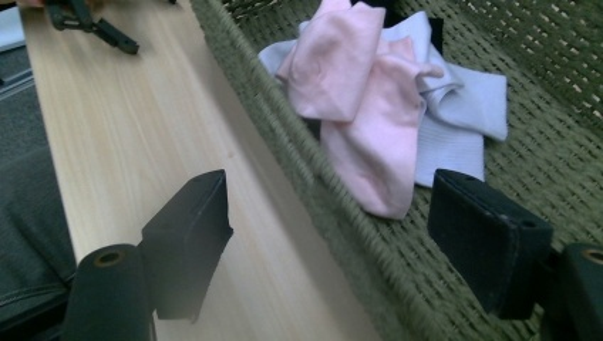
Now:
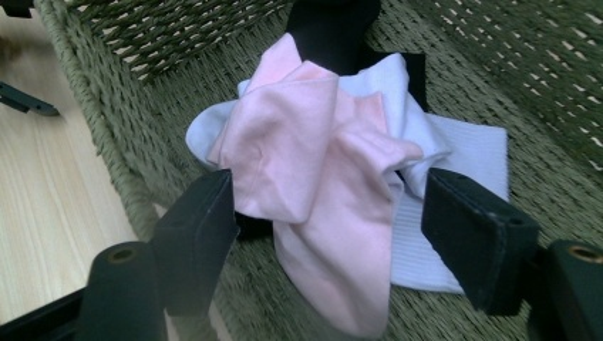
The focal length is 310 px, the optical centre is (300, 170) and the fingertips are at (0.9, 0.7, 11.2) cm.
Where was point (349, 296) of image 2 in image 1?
[381, 183]
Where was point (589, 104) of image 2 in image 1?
[571, 55]
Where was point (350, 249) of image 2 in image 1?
[385, 145]
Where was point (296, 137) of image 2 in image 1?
[350, 53]
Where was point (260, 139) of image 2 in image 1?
[322, 56]
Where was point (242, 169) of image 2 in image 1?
[305, 79]
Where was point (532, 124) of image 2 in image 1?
[527, 76]
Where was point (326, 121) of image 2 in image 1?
[374, 41]
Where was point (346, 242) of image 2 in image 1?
[382, 140]
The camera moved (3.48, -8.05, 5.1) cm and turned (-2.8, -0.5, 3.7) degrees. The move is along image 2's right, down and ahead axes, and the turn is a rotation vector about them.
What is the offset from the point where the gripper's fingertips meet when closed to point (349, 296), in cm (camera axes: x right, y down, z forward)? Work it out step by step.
Same point in image 1: (381, 183)
Lens distortion: small
Corrected for the turn = (381, 183) rotated by (2.8, 0.5, -3.7) degrees = (384, 163)
Parallax in y = 163 - 296 = -133 px
Pixels from centre = 163 - 170 = -7 px
Depth = (focal length · move down - pixels from centre · move ahead) / parallax = (310 · (-8.05) - (-7) · 5.1) / (-133) = (-2495.5 - (-35.7)) / (-133) = -2459.8 / (-133) = 18.5 cm
Right of the camera = (x - centre x) · depth / focal length = (349 - 300) · 18.5 / 310 = 2.9 cm
Down from the camera = (y - centre y) · depth / focal length = (296 - 170) · 18.5 / 310 = 7.5 cm
Offset = (right, down, depth) - fingertips = (2.9, 7.5, 18.5) - (0.9, 0.7, 11.2) = (2.0, 6.8, 7.3) cm
If I closed now, would that point be between the fingertips? no
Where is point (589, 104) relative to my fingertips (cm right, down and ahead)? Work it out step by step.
Same point in image 1: (571, 55)
Lens distortion: small
Corrected for the turn = (571, 55) rotated by (2.8, 0.5, -3.7) degrees = (573, 18)
Parallax in y = 18 - 104 = -86 px
Pixels from centre = 18 - 170 = -152 px
Depth = (focal length · move down - pixels from centre · move ahead) / parallax = (310 · (-8.05) - (-152) · 5.1) / (-86) = (-2495.5 - (-775.2)) / (-86) = -1720.3 / (-86) = 20.0 cm
Right of the camera ≈ 18.8 cm
Down from the camera ≈ -4.3 cm
Offset = (right, down, depth) - fingertips = (18.8, -4.3, 20.0) - (0.9, 0.7, 11.2) = (17.9, -5.0, 8.8) cm
If I closed now, would that point be between the fingertips? no
